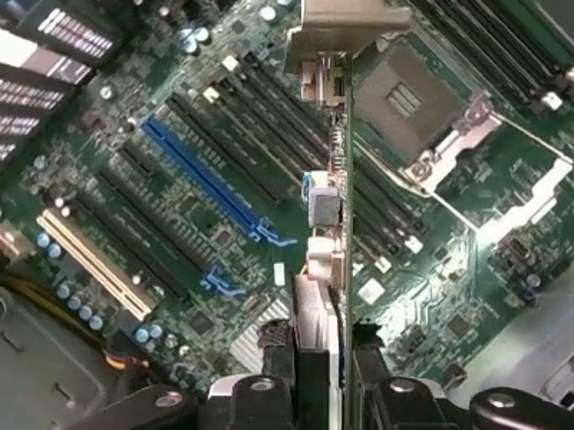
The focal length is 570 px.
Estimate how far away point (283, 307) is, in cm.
33.9
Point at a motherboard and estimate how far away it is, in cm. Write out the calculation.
Location: (154, 199)
Edges: (133, 5), (495, 335)
Span in pixels = √((495 − 133)² + (335 − 5)²) = 490 px
True span ≈ 29.5 cm
Distance = focal length × true span / span in pixels = 570 × 29.5 / 490 = 34.3 cm
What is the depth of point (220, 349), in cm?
34.4
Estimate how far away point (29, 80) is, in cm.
27.6
